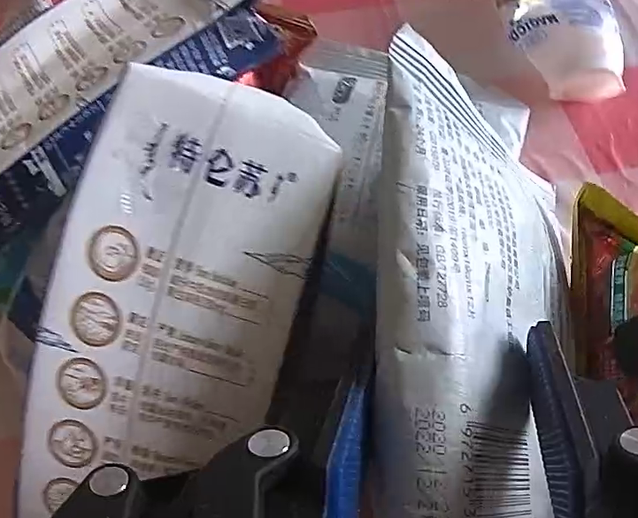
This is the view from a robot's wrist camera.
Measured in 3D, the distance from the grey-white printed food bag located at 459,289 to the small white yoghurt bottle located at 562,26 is 6.0 inches.
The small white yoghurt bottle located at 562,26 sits 7.7 inches from the camera.
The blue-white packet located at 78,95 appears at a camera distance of 5.8 inches.
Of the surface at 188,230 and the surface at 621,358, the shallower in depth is the surface at 188,230.
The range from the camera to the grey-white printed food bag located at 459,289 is 4.3 inches.
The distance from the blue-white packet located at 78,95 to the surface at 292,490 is 5.0 inches.
